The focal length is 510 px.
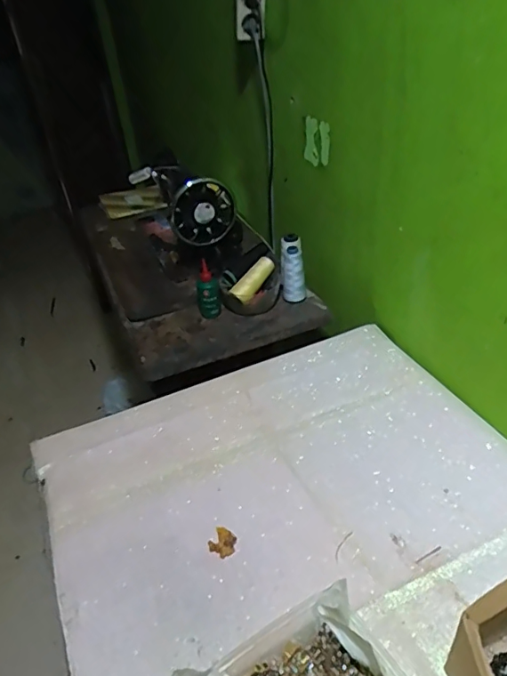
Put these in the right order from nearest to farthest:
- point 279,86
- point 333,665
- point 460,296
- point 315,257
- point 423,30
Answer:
1. point 333,665
2. point 423,30
3. point 460,296
4. point 279,86
5. point 315,257

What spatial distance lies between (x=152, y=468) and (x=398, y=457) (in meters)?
0.343

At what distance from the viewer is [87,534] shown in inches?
25.28

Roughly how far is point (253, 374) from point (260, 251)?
275 millimetres

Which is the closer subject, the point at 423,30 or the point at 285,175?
the point at 423,30

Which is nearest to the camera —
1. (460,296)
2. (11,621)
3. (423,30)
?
(423,30)

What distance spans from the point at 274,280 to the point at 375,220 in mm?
237

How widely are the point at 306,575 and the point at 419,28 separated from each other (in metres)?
0.661

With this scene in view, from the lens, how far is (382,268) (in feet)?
2.837

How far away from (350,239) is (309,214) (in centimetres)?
13.8

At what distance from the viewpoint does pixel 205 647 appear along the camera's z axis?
52.6cm

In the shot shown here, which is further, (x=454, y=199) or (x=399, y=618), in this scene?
(x=454, y=199)

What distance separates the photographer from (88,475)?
718 millimetres

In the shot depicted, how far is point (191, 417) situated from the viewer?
0.783m

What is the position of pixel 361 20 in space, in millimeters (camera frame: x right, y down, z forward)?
(153, -450, 717)

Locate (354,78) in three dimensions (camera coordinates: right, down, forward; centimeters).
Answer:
(15.5, -39.9, 78.1)

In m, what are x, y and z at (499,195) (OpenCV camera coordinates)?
(0.282, -0.164, 0.582)

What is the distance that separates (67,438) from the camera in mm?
771

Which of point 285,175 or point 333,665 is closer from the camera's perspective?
point 333,665

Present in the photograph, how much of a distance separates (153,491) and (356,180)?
0.600 metres

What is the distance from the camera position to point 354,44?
0.749 m

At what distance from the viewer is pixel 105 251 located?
1197 millimetres

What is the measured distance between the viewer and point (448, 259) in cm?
71.5
